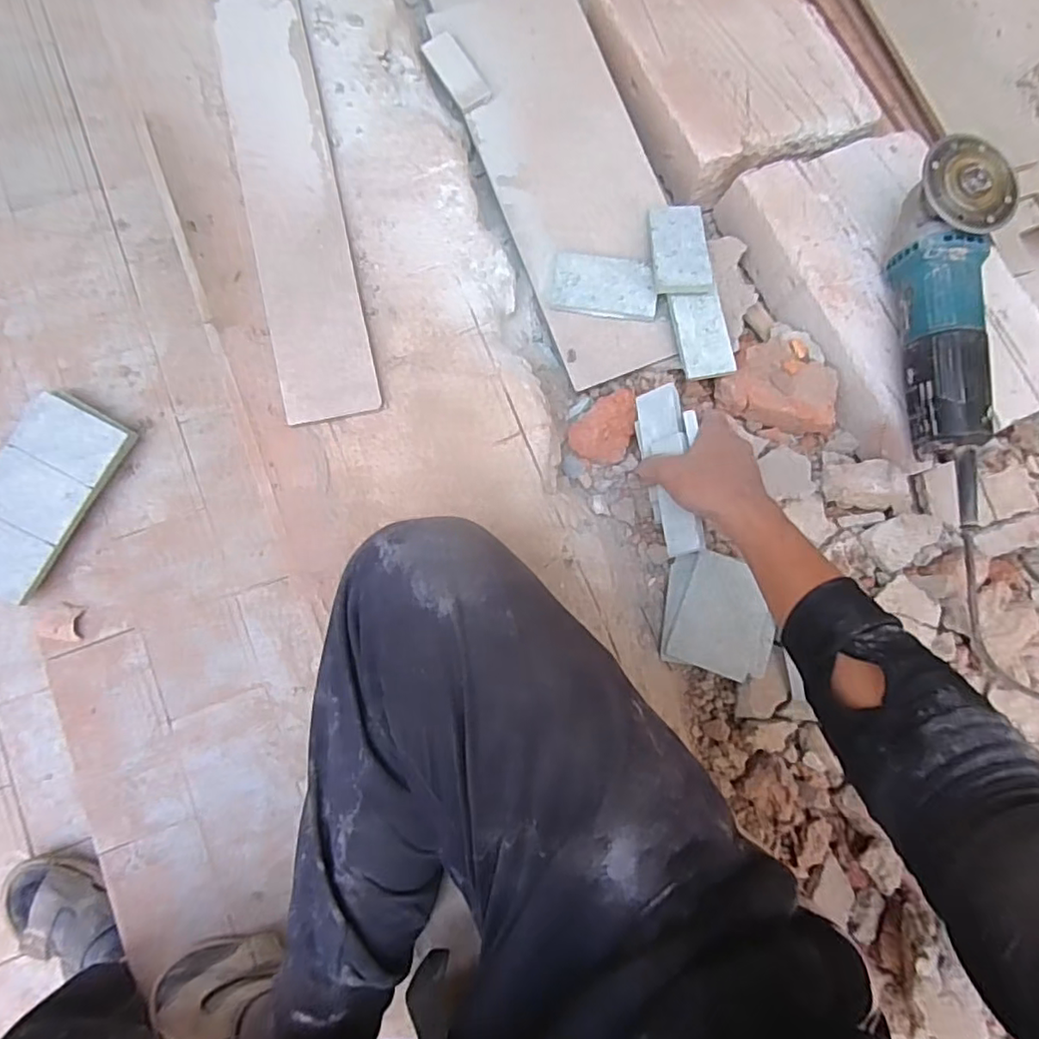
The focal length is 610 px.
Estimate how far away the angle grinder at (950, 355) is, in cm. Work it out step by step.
Endpoints: (1000, 152), (960, 526)
Real span ≈ 32.3 cm
Apparent span = √((1000 − 960)² + (526 − 152)²) = 376 px
Distance = focal length × real span / apparent span = 610 × 32.3 / 376 = 52.4 cm
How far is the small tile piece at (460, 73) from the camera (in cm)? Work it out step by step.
Endpoints: (432, 37), (479, 106)
Real span ≈ 8.4 cm
Apparent span = √((479 − 432)² + (106 − 37)²) = 83 px
Distance = focal length × real span / apparent span = 610 × 8.4 / 83 = 61.7 cm
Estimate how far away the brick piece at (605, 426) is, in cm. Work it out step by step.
Endpoints: (614, 390), (614, 464)
Real span ≈ 7.1 cm
Apparent span = 464 − 390 = 74 px
Distance = focal length × real span / apparent span = 610 × 7.1 / 74 = 58.5 cm
